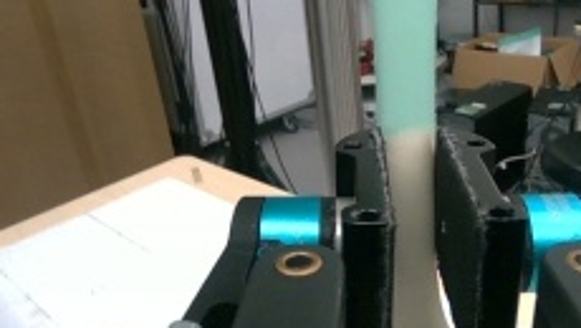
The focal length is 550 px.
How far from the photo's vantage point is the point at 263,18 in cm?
256.3

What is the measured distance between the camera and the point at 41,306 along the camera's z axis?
61.4cm

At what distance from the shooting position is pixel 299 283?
2.50 inches

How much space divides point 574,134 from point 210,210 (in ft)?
3.09

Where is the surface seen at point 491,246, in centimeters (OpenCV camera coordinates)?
(2.6, 1.1, 7.0)

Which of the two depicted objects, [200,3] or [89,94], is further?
[89,94]

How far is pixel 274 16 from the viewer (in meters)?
2.61

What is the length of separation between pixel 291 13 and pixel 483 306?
2.71 meters

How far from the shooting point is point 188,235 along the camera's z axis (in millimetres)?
708

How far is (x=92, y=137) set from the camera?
215.7cm

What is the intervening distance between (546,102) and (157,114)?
1.52 m

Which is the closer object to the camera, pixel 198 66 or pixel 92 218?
pixel 92 218

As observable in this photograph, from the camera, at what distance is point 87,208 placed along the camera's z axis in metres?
0.83

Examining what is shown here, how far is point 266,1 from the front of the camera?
255.8cm

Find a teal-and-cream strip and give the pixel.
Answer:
(400,6)

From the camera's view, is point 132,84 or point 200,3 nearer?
point 200,3

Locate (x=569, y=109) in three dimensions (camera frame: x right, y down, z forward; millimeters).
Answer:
(963, -187, 1794)

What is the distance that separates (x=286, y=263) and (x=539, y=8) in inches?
141.97
